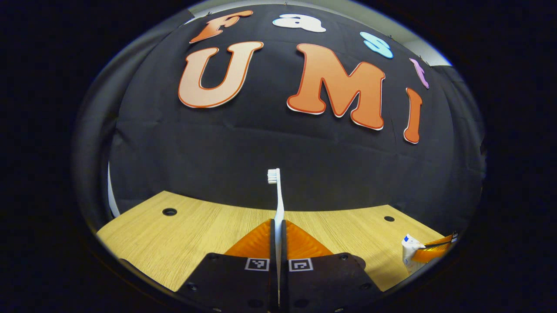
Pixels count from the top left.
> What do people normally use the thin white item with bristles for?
It is normally used for cleaning teeth.
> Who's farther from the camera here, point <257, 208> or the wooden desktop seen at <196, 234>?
Of point <257, 208> and the wooden desktop seen at <196, 234>, the one with the larger depth is point <257, 208>.
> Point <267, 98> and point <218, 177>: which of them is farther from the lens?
Looking at point <267, 98> and point <218, 177>, the one further back is point <218, 177>.
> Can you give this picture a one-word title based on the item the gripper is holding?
Toothbrush
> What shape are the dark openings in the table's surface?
Round, like circles
